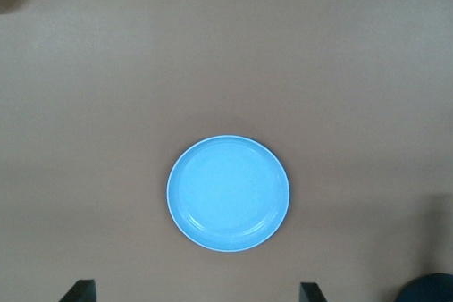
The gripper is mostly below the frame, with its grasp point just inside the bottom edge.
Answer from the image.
remaining fingertip advance to the blue plate located at (x=228, y=193):
16.4 inches
lateral correction for the blue plate located at (x=228, y=193):
Right
